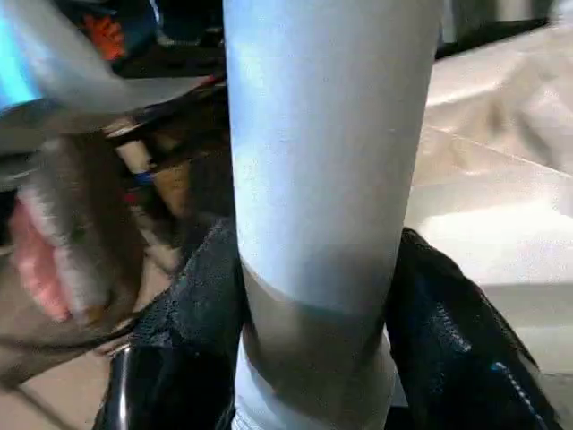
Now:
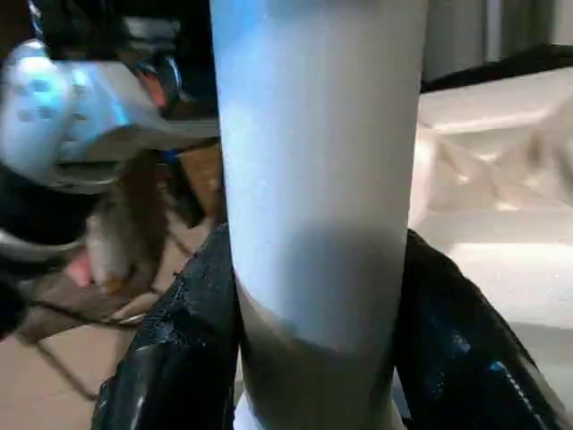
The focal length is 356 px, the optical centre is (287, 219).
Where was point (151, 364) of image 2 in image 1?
on the gripper
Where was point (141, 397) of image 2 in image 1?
on the gripper
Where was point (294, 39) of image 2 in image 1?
out of view
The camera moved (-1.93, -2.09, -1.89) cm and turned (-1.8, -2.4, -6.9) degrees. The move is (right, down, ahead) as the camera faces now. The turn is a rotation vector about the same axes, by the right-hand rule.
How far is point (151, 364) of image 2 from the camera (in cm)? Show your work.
Same point in image 1: it moves with the camera, so can't triangulate
Depth by eye ≈ 5.8 cm
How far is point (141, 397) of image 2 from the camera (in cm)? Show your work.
Same point in image 1: it moves with the camera, so can't triangulate
Depth by eye ≈ 5.5 cm
